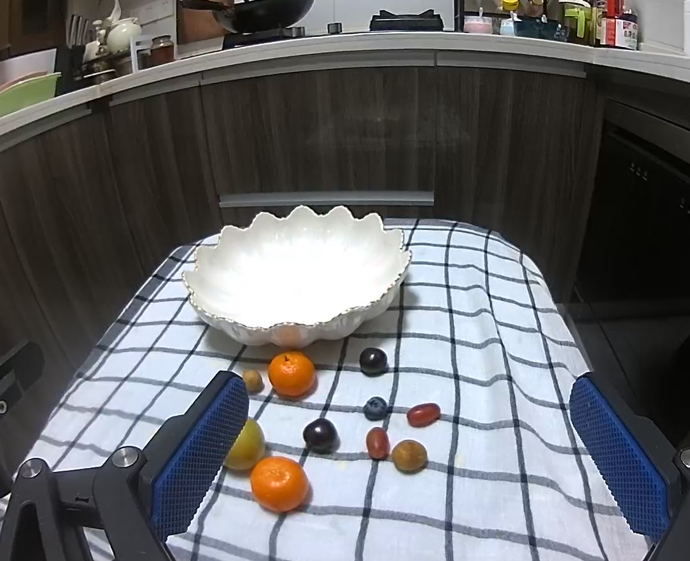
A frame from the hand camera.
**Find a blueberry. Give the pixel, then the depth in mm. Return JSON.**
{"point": [375, 409], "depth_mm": 338}

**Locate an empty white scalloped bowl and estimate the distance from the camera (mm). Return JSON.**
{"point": [295, 276], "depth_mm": 562}

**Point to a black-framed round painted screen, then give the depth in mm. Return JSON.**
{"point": null, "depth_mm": null}

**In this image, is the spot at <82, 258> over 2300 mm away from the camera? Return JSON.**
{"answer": false}

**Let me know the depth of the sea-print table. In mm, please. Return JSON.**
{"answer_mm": null}

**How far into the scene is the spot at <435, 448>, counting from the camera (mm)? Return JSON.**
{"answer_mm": 303}

